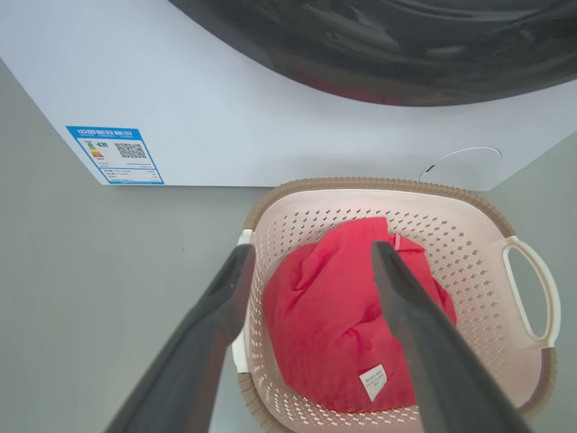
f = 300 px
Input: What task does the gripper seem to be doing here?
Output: It seems to be doing laundry, moving fabric between the container and the machine.
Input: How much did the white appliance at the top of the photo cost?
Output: Can't tell from the photo
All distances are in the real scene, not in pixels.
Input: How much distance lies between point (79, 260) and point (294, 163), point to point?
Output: 0.294 meters
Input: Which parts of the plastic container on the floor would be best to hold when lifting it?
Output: The handles on its sides
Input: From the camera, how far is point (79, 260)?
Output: 0.384 meters
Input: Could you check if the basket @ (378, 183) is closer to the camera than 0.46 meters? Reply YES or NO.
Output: YES
